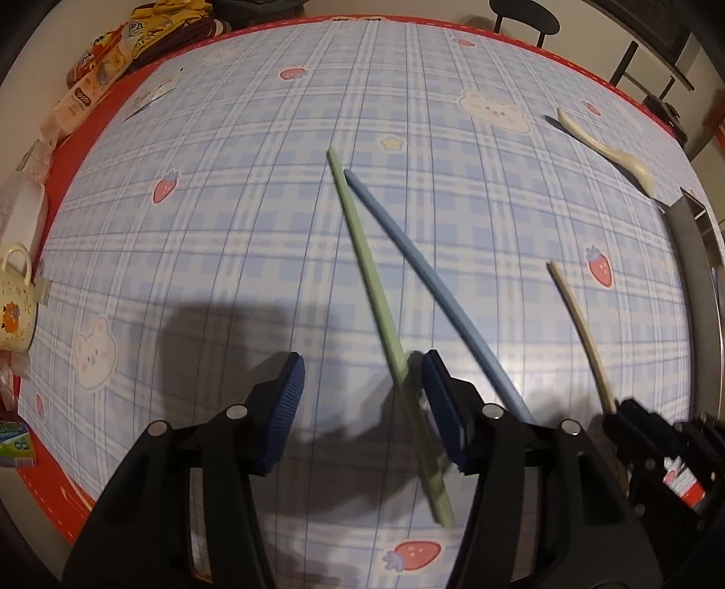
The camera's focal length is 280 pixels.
[request] Tell me the distance between the camera and the spot at (316, 243).
[reply] Roughly 14.5 cm
[request] Compute the depth of the spot at (309, 444) in camera coordinates.
[reply] Roughly 11.5 cm
[request] Estimate depth: the spot at (579, 239).
[reply] Roughly 14.3 cm
[request] Estimate depth: the spot at (589, 287).
[reply] Roughly 13.4 cm
[request] What's the z-distance of the spot at (287, 248) from the camera?
[reply] Roughly 14.5 cm
[request] Is the spot at (552, 300) nearer than 9 cm to the camera or not?
[reply] No
